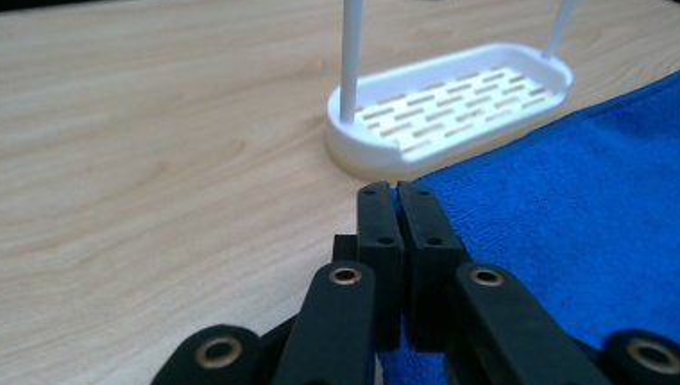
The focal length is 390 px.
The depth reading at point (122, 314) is 5.9 inches.
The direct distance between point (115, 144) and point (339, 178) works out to 5.0 inches.
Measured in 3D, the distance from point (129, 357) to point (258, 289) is 2.0 inches.
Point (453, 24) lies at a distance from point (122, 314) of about 13.5 inches.
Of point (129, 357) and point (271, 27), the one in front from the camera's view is point (129, 357).
